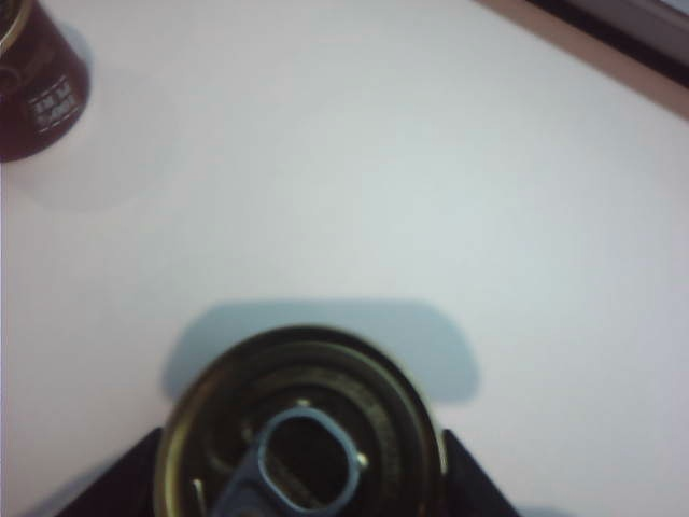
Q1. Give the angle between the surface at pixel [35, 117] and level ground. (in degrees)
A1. 89 degrees

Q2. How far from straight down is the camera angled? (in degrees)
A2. 20 degrees

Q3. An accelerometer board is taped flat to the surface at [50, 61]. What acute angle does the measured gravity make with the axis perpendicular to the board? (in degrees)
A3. 89 degrees

